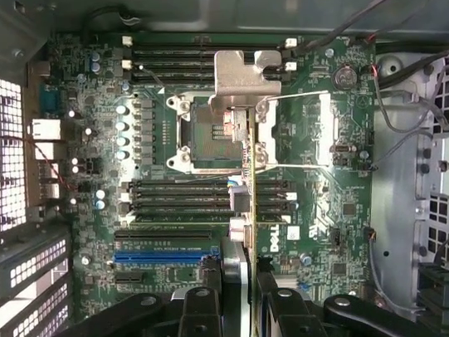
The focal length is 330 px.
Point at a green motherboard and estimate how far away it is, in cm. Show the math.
Pixel: (139, 209)
Endpoints: (66, 176), (368, 170)
Apparent size = √((368 − 66)² + (176 − 170)²) = 302 px
Physical size ≈ 28.0 cm
Depth = focal length × physical size / apparent size = 330 × 28.0 / 302 = 30.6 cm
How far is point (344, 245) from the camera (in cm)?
31.3
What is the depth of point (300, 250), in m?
0.312
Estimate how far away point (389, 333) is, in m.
0.083
